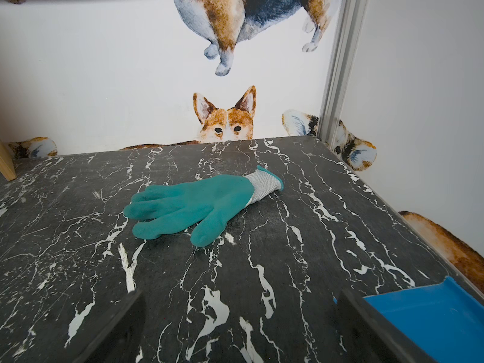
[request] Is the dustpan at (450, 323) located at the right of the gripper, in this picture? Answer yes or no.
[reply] yes
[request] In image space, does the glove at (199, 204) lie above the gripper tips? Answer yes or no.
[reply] yes
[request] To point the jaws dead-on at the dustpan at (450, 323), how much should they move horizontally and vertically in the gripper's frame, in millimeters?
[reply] 185 millimeters to the right / 97 millimeters down
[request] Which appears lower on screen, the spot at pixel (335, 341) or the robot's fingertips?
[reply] the spot at pixel (335, 341)
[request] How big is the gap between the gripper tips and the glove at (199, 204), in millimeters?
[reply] 201 millimeters
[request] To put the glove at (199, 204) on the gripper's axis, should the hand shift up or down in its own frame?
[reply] down
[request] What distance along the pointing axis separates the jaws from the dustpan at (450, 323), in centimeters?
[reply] 4.9 centimeters
